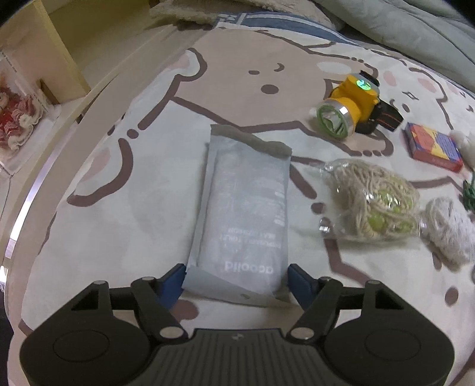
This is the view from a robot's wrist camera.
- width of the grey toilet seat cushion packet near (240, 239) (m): 0.07
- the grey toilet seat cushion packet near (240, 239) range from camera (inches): 6
